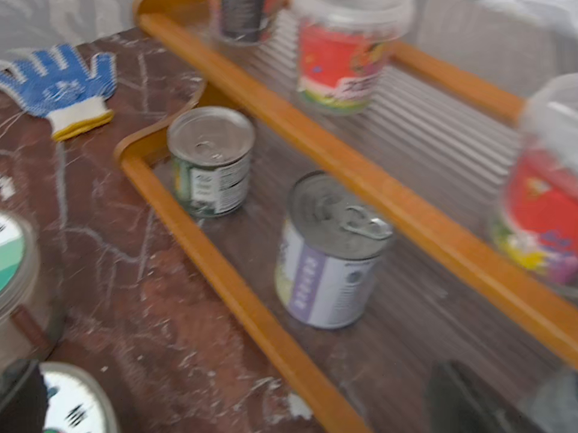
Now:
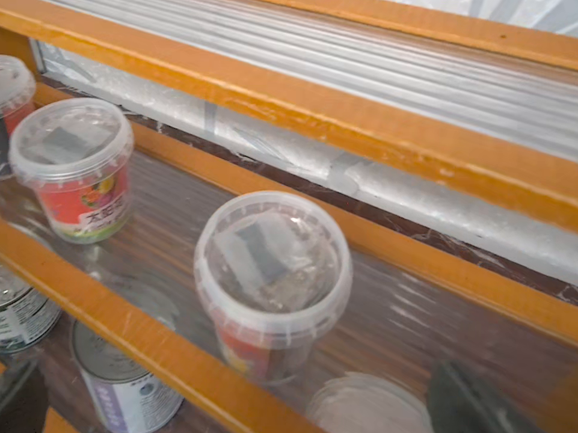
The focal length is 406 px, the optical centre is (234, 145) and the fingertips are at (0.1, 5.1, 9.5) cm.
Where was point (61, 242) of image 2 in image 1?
[305, 106]
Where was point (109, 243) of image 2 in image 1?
[343, 124]
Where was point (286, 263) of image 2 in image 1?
out of view
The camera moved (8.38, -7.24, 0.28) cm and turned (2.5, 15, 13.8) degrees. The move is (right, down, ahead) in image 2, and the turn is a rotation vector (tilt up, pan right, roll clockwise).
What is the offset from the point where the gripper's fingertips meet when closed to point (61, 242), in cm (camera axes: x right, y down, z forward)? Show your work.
Same point in image 1: (305, 106)
Lens distortion: small
With the camera's turn undone = (305, 106) rotated by (-2.5, -15, -13.8) degrees = (190, 121)
Parallax in x = 190 - 61 = 129 px
Pixels from centre = 190 - 234 = -44 px
Depth = (focal length * move right - pixels from centre * move ahead) / parallax = (406 * 8.38 - (-44) * 0.28) / 129 = (3402.28 - (-12.32)) / 129 = 3414.6 / 129 = 26.5 cm
Right of the camera: about -11.3 cm
Down from the camera: about 5.9 cm
From the fingertips = (right, down, depth) - fingertips = (-11.3, 5.9, 26.5) - (0.1, 5.1, 9.5) = (-11.4, 0.8, 17.0) cm
Is that point where the fingertips would close? no
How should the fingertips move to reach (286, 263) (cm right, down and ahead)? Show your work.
Same point in image 1: out of view, so can't triangulate
Estimated depth: about 18.2 cm
Right of the camera: about 2.3 cm
Down from the camera: about 4.9 cm
From the fingertips = (right, down, depth) - fingertips = (2.3, 4.9, 18.2) - (0.1, 5.1, 9.5) = (2.2, -0.2, 8.7) cm
Is that point where the fingertips would close? no
